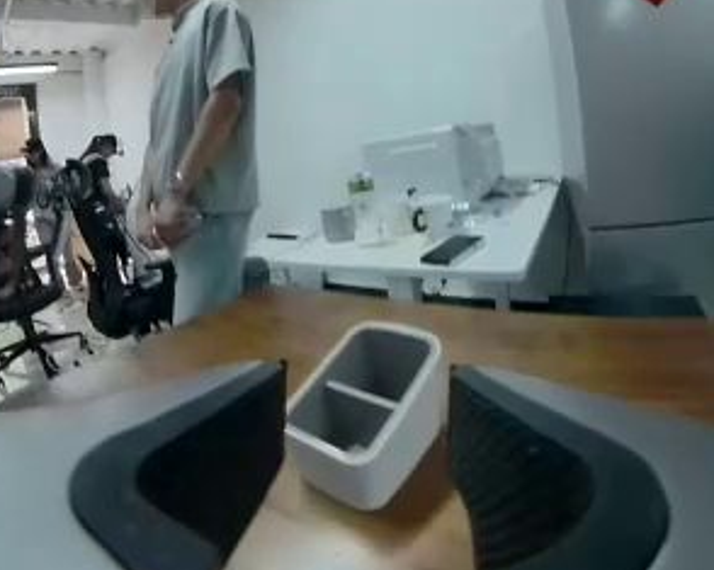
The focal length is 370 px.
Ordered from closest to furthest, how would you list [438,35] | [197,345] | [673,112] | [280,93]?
[197,345], [673,112], [438,35], [280,93]

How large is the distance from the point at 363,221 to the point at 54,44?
5429 mm

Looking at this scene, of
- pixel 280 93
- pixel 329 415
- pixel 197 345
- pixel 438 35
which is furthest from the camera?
pixel 280 93

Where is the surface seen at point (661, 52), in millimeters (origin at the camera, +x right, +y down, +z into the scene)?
(816, -559, 657)

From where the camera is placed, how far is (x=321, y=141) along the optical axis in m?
2.10

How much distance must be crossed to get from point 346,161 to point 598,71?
1493mm

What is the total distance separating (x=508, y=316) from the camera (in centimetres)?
49.7

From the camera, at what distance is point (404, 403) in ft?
0.89

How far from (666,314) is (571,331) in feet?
2.24

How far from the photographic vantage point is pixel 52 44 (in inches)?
127.24

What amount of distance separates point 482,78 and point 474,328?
1420 mm

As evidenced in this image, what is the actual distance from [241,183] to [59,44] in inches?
197.82

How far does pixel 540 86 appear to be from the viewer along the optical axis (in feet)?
4.25

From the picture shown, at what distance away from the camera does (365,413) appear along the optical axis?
308 millimetres

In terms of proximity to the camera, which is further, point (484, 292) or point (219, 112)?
point (484, 292)

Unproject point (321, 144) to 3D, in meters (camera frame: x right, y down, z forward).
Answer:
(-0.220, -0.850, 2.106)

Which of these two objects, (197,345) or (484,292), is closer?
(197,345)

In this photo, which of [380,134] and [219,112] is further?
[380,134]

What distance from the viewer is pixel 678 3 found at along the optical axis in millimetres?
577

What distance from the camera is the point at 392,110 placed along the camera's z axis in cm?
175.3

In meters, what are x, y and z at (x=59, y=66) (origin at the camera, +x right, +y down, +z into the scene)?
(-4.282, -2.794, 3.693)

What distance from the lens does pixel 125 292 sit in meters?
1.50

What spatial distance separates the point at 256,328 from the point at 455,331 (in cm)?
30.9
